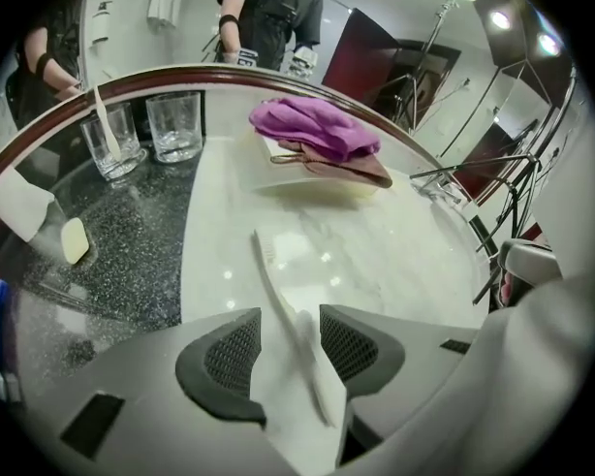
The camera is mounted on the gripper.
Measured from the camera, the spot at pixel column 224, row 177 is 7 inches away.
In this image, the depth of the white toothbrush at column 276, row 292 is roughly 5 inches.
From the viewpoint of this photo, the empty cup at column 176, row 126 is 5 inches away.
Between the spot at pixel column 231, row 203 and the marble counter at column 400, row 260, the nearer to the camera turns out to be the spot at pixel column 231, row 203.
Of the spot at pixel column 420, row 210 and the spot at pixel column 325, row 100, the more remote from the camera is the spot at pixel column 420, row 210.
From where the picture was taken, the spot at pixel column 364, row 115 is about 11 inches away.
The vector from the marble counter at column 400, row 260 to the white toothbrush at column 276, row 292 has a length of 8 inches.
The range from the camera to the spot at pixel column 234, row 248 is 5 inches.
